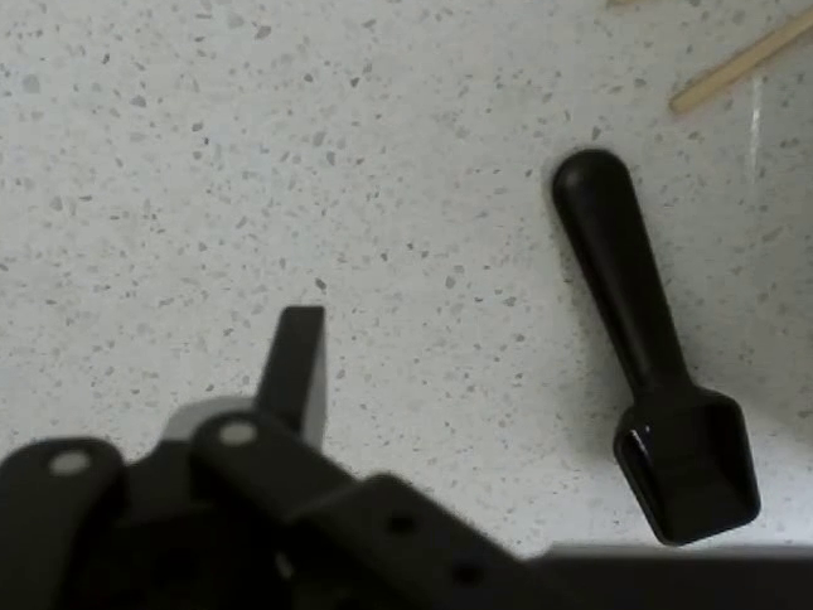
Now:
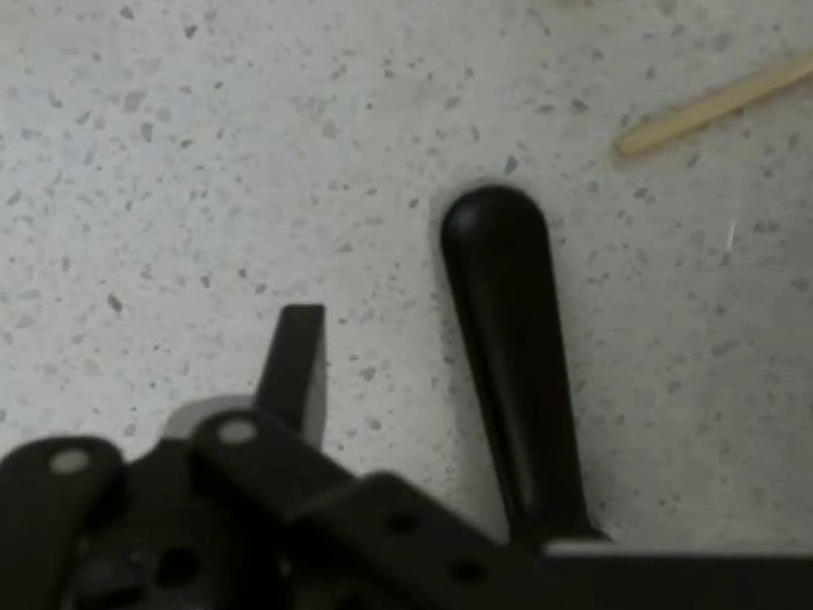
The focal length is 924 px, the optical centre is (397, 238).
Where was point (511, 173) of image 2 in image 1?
[596, 138]
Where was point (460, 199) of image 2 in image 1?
[563, 164]
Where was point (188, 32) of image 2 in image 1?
[353, 83]
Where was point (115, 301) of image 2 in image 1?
[320, 283]
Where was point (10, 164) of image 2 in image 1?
[236, 198]
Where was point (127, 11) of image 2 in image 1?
[309, 77]
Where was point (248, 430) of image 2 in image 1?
on the gripper
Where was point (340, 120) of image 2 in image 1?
[469, 124]
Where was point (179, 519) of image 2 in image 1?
on the gripper
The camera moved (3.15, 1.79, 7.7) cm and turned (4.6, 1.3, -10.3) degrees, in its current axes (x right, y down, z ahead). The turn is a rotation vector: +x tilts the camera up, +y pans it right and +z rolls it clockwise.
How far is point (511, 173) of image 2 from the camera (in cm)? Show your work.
In image 1: (596, 138)
Lens distortion: small
Corrected for the turn = (596, 138) rotated by (-4.6, -1.3, 10.3) degrees = (581, 247)
Shift in y = 247 − 173 = 74 px
Pixels from centre = 247 − 238 = 9 px
Depth = (focal length × move down − pixels from centre × move ahead) ÷ shift = (924 × 1.79 − 9 × 7.7) ÷ 74 = (1653.96 − 69.3) ÷ 74 = 1584.66 ÷ 74 = 21.4 cm
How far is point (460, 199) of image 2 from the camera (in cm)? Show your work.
In image 1: (563, 164)
Lens distortion: small
Corrected for the turn = (563, 164) rotated by (-4.6, -1.3, 10.3) degrees = (545, 267)
Shift in x = 545 − 460 = 85 px
Pixels from centre = 545 − 397 = 148 px
Depth = (focal length × move right − pixels from centre × move ahead) ÷ shift = (924 × 3.15 − 148 × 7.7) ÷ 85 = (2910.6 − 1139.6) ÷ 85 = 1771 ÷ 85 = 20.8 cm
